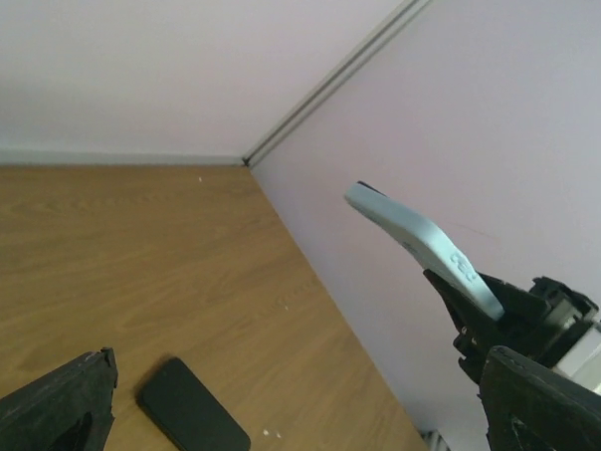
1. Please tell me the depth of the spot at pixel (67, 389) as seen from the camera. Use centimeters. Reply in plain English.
Roughly 7.6 centimeters from the viewpoint.
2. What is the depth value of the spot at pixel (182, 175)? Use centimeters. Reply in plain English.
67.9 centimeters.
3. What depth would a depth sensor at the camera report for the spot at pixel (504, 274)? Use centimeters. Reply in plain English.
72.8 centimeters from the camera.
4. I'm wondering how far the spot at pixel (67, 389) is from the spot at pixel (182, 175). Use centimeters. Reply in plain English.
It's about 63.5 centimeters.
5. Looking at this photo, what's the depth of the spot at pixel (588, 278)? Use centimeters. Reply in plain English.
Estimated at 67.0 centimeters.
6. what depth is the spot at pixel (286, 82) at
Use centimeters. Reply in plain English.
71.8 centimeters.
